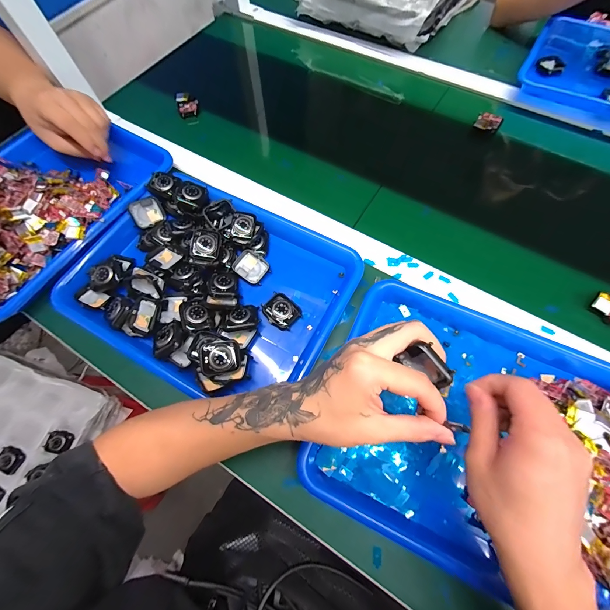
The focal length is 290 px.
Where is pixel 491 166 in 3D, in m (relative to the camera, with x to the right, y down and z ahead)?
(0.602, -0.448, 0.937)

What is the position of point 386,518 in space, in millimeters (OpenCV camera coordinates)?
(81, 212, 289)

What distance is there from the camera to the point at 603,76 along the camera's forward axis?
0.513 metres

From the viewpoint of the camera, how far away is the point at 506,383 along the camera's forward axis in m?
0.223

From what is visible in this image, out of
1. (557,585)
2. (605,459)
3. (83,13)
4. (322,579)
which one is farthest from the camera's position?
(83,13)

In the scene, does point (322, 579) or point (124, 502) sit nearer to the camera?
point (124, 502)

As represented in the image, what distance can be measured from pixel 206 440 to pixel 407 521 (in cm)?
21.2

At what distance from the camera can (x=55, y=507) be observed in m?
0.234

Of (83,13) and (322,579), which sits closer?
(322,579)

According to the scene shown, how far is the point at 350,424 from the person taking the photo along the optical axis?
0.207 metres

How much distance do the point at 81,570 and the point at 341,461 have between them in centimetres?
23.1

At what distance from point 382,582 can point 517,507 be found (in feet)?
0.606

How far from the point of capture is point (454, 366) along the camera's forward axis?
0.338 metres

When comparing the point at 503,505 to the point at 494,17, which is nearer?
the point at 503,505

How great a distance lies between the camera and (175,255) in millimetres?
386

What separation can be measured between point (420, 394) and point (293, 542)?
30.0 cm

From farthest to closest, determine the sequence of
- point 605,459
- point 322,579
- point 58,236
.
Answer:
point 58,236, point 322,579, point 605,459

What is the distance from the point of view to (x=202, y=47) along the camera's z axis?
0.650 metres

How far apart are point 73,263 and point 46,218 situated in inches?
3.02

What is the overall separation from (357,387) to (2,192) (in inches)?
20.26

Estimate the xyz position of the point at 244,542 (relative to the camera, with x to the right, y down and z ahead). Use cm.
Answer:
(-7.3, 28.6, 34.9)

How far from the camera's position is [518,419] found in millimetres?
203

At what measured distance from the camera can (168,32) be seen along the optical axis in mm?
1086
